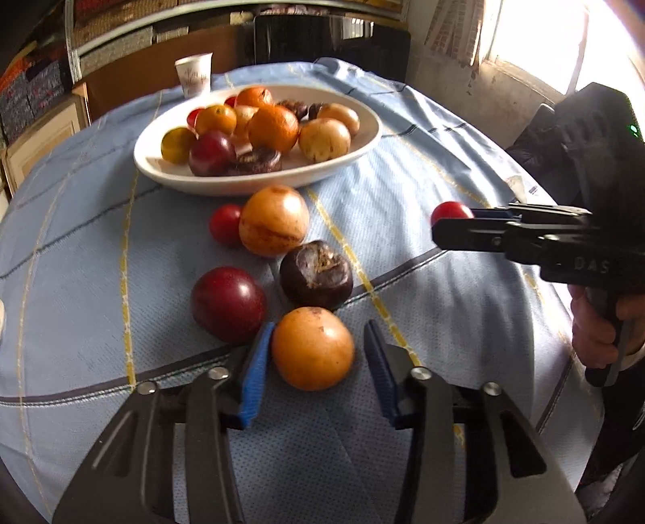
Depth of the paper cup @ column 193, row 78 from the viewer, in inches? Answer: 12.1
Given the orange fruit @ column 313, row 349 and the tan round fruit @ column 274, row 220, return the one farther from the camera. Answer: tan round fruit
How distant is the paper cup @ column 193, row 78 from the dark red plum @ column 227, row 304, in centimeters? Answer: 45.0
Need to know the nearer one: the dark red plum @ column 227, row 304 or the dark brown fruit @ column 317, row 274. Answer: dark red plum
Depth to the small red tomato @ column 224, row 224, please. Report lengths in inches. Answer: 5.6
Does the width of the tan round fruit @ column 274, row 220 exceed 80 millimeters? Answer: Nope
